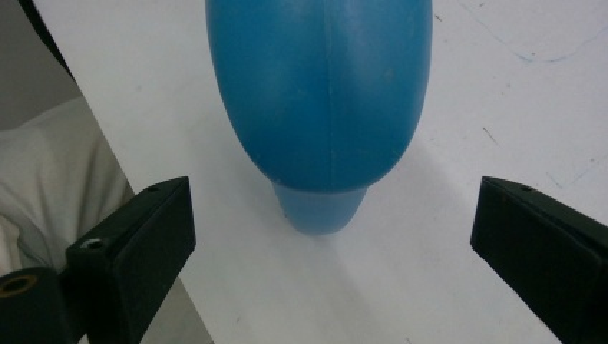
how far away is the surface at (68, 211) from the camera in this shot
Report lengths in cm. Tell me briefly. From the viewpoint of this photo, the surface at (68, 211) is 38.3 centimeters away.
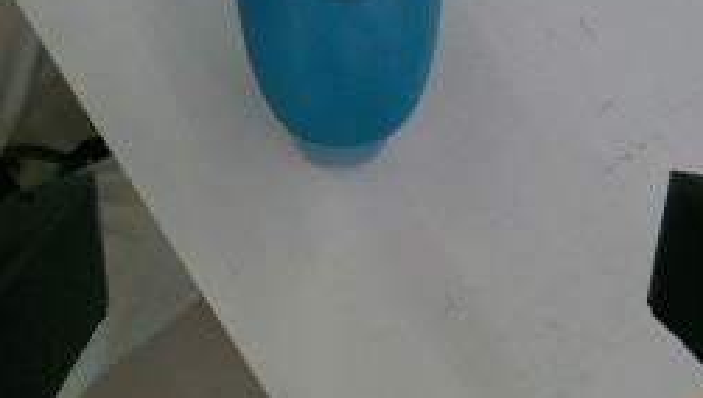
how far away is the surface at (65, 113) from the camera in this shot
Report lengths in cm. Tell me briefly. From the viewpoint of this photo, the surface at (65, 113) is 86.3 centimeters away.
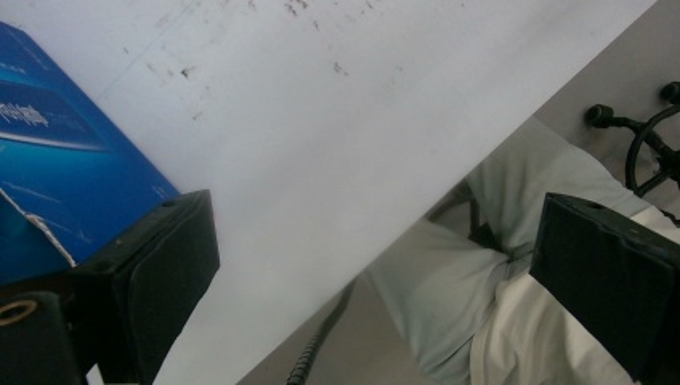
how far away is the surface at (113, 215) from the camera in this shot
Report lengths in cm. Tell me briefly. From the viewpoint of this photo, the surface at (113, 215) is 23.3 centimeters away.
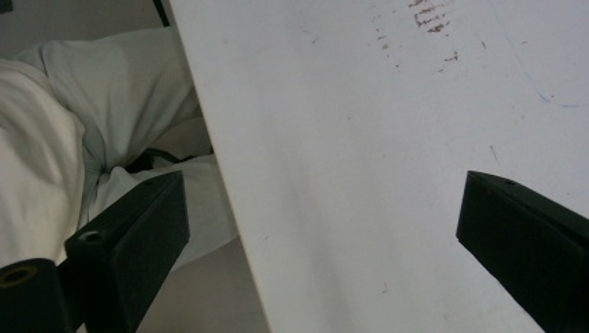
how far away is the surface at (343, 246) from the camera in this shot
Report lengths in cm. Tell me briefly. From the viewpoint of this photo, the surface at (343, 246) is 25.7 centimeters away.
